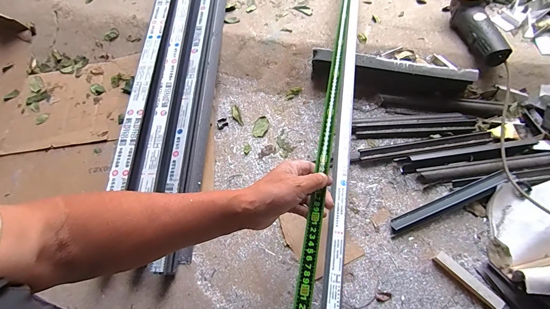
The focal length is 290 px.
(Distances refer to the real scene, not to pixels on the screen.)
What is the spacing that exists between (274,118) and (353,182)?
0.262 meters

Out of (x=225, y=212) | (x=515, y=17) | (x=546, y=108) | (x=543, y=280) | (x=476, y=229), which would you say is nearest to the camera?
(x=225, y=212)

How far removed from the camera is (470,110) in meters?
0.694

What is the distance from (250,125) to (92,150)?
419mm

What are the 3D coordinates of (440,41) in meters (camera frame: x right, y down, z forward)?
(0.437, -0.300, 0.756)

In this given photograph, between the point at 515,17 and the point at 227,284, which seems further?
the point at 515,17

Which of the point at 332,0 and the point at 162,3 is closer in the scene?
the point at 162,3

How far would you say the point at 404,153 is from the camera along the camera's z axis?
2.139 ft

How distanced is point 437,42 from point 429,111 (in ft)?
0.641

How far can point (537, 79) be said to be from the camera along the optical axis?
682 millimetres

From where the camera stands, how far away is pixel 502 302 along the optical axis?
1.637ft

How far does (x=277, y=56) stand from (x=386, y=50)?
289 millimetres

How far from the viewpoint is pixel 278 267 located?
0.577m

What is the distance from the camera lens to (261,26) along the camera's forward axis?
2.767 feet

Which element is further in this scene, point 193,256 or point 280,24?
point 280,24

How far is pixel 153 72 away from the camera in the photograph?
0.728 m

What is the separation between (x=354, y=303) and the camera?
1.741 ft

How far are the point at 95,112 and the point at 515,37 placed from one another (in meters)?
1.146

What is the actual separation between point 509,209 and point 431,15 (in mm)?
571

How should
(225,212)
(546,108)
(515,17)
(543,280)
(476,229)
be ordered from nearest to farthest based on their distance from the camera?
(225,212) < (543,280) < (476,229) < (546,108) < (515,17)

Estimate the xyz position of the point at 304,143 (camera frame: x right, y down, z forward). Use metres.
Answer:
(0.073, -0.027, 0.705)

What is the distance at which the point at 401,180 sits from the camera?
2.104 ft

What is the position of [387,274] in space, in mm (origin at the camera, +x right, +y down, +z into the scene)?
(218, 233, 553)
